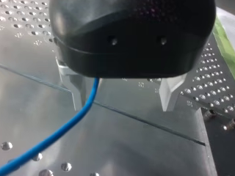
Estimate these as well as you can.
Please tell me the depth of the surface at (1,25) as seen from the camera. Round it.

23 cm

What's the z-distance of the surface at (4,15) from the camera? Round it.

25 cm

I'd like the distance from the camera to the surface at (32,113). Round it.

17 cm

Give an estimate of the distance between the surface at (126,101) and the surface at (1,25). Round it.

15 cm

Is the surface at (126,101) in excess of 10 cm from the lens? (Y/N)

Y

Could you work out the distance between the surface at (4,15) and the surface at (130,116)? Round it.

18 cm

